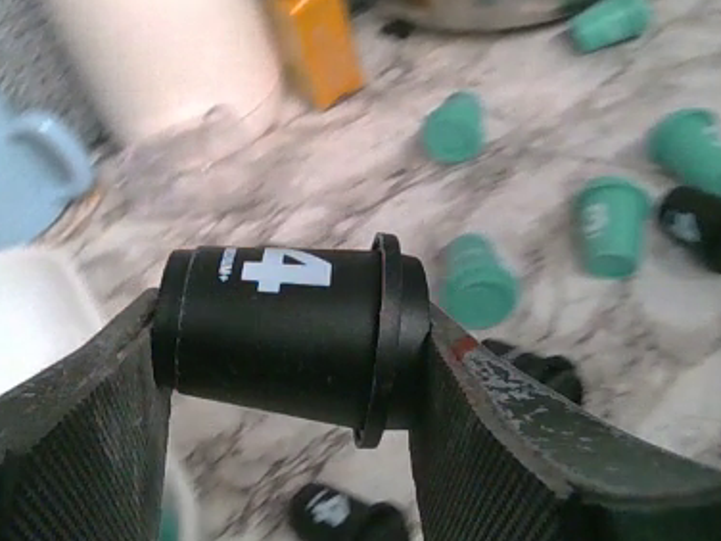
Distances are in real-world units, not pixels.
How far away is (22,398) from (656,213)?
34.7cm

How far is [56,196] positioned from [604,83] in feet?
1.190

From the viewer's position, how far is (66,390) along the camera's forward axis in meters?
0.092

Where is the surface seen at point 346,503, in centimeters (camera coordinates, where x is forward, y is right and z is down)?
(29.0, -0.6, 8.8)

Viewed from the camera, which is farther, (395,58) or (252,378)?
(395,58)

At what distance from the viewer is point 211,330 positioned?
0.127 m

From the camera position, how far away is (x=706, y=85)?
45.8cm

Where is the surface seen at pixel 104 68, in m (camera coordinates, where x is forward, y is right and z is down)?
(0.457, -0.162, -0.128)

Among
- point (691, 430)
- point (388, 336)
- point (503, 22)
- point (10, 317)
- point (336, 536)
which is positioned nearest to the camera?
point (388, 336)

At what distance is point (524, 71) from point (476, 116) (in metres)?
0.087

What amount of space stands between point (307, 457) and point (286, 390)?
22.0cm

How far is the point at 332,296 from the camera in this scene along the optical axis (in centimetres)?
12.9

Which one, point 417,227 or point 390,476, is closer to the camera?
point 390,476

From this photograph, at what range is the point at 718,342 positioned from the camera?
13.36 inches

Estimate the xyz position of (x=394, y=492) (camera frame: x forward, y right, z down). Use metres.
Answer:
(0.322, 0.013, 0.092)

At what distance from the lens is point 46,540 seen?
0.069 m

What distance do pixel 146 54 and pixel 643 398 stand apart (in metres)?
0.333

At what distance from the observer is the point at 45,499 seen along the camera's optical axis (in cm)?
6.9

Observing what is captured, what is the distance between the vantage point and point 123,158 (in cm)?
46.3

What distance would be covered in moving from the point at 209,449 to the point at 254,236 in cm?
14.3

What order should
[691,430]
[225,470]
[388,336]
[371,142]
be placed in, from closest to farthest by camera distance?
[388,336], [691,430], [225,470], [371,142]

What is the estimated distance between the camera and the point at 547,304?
0.373m

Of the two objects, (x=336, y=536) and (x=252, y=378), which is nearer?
(x=252, y=378)
